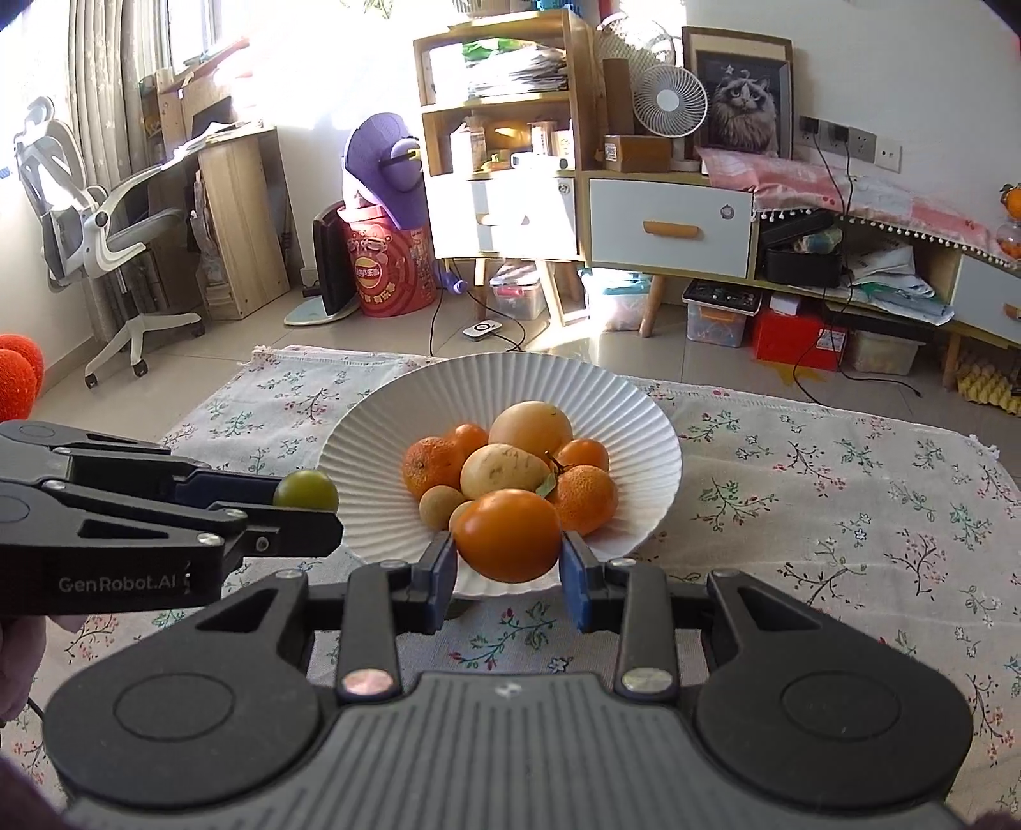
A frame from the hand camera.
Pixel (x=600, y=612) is 11.1 cm above the table.
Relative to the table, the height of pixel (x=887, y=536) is 0.0 cm.
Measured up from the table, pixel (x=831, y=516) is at 0.0 cm.
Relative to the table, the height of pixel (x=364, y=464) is 2.6 cm.
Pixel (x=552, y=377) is 2.9 cm above the table.
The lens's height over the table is 20.2 cm.
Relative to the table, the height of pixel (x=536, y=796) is 15.3 cm.
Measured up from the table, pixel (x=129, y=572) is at 13.5 cm.
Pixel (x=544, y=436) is 3.9 cm above the table.
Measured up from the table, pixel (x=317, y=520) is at 8.9 cm.
